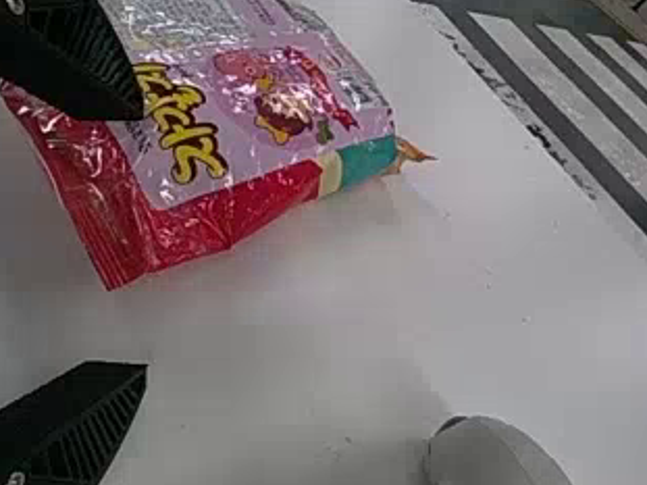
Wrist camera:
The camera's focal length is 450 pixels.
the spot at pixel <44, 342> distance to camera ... 7 inches
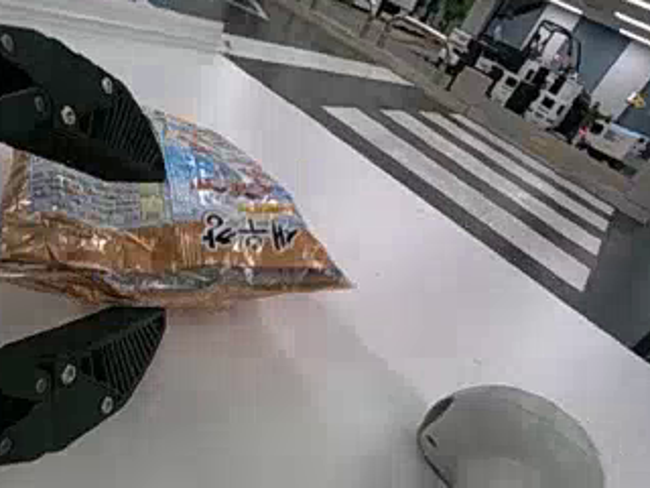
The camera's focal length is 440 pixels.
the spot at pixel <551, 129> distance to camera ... 326 inches
